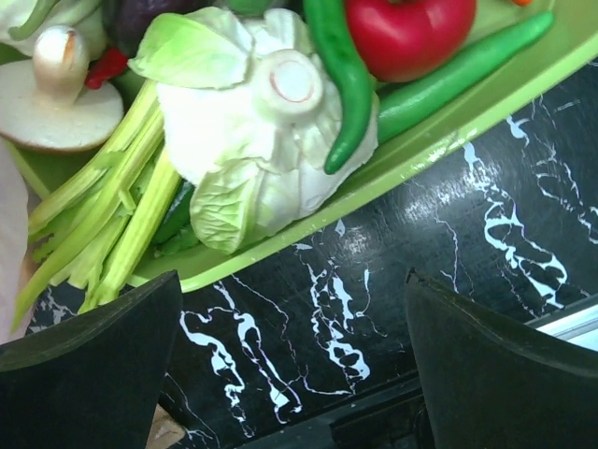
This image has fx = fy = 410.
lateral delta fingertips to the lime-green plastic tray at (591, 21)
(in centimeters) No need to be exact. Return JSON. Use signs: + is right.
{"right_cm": 15}
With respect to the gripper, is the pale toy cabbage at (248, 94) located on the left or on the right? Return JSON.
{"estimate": "left"}
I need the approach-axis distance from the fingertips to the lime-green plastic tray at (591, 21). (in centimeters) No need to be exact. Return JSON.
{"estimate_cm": 12}
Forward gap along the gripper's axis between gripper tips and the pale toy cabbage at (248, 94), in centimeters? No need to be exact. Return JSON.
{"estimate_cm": 9}
